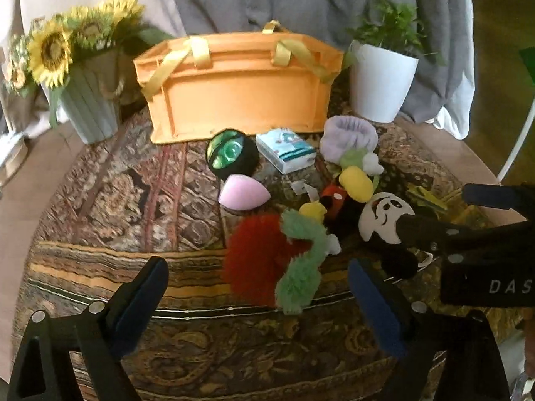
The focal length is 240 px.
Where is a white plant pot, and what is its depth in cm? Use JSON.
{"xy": [382, 81], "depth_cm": 35.9}
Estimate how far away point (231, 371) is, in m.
0.142
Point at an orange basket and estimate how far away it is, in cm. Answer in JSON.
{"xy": [238, 93], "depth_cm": 31.3}
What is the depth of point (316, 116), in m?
0.345
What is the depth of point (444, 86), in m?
0.357
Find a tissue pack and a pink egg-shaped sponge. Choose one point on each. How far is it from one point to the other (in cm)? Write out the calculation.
Tissue pack: pixel (285, 150), depth ≈ 29.1 cm
Pink egg-shaped sponge: pixel (244, 193), depth ≈ 24.0 cm
Gap across the image ≈ 7.2 cm
Depth gap = 29.1 − 24.0 = 5.1 cm
Distance = √(gap across the image² + depth gap²) = √(7.2² + 5.1²) = 8.8 cm
